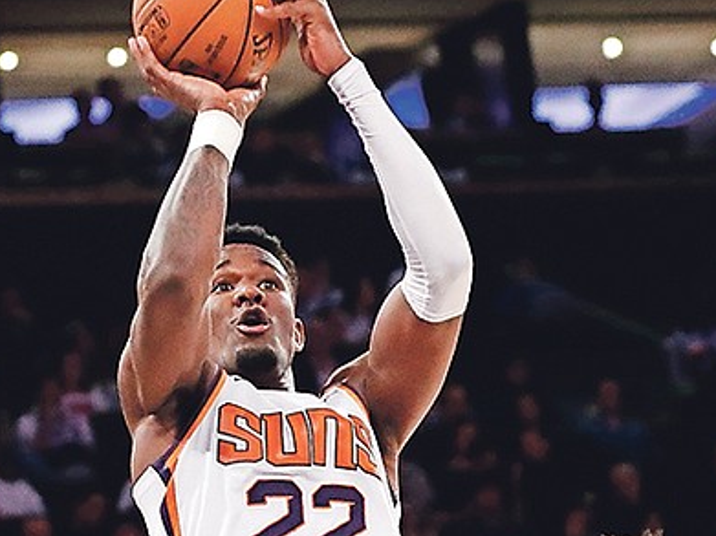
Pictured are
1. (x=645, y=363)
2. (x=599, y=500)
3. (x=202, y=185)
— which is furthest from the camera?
(x=645, y=363)

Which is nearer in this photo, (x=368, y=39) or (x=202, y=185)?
(x=202, y=185)

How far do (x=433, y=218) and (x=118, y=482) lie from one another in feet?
29.0

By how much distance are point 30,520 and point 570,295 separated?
5.63 meters

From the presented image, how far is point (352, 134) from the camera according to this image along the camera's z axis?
1770 centimetres

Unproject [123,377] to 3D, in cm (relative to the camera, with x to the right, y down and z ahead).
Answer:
(-50, 23, 464)

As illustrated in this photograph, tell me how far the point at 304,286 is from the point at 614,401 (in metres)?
2.30

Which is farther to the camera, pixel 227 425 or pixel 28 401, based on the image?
pixel 28 401

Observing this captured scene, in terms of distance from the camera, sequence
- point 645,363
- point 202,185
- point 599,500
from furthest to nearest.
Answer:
point 645,363
point 599,500
point 202,185

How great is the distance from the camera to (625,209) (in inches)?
660

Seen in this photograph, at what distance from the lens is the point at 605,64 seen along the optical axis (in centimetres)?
2037

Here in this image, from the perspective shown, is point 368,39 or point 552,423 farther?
point 368,39

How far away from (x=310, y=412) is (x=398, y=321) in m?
0.35

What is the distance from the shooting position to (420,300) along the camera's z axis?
480 centimetres

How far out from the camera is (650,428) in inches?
589

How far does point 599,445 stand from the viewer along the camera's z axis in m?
14.3

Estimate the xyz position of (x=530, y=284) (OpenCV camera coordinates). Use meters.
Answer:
(1.26, 0.12, 16.02)

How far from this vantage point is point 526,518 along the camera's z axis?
1339cm

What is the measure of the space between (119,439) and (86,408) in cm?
28

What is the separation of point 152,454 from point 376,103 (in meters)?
0.91

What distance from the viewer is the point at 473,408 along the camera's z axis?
1507 centimetres

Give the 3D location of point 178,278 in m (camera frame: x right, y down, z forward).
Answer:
(-0.37, 0.02, 4.43)

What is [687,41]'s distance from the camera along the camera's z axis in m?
19.8
